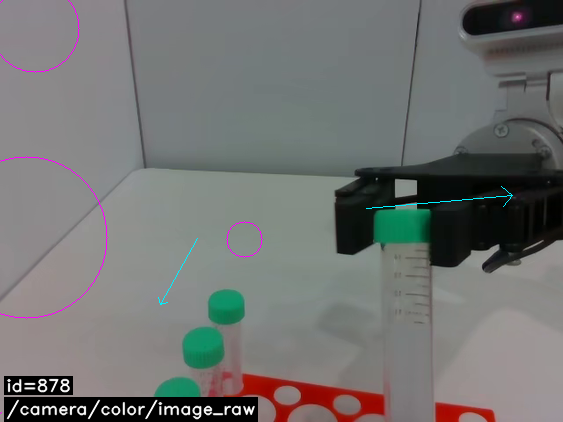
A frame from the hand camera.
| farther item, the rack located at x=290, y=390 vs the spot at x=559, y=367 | spot at x=559, y=367 |
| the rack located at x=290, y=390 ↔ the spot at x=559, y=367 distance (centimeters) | 24 |
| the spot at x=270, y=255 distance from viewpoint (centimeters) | 57 |
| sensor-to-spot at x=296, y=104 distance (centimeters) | 74 |
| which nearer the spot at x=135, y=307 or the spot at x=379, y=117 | spot at x=135, y=307 |
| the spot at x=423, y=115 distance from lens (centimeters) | 73 |
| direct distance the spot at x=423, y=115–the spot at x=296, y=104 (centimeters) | 17 |
